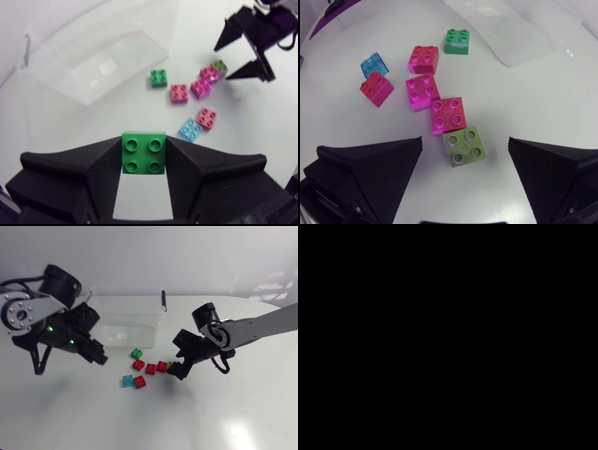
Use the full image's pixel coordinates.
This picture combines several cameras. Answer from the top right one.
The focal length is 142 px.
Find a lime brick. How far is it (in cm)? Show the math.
Position in the image: (467, 148)
Opposite edges: (446, 151), (480, 141)
Size in pixels = sqrt((480 - 446)**2 + (151 - 141)**2) = 35 px
Actual size ~ 3.1 cm
Depth = focal length * actual size / size in pixels = 142 * 3.1 / 35 = 12.6 cm
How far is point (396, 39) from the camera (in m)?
0.196
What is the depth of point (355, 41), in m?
0.197
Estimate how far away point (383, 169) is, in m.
0.053
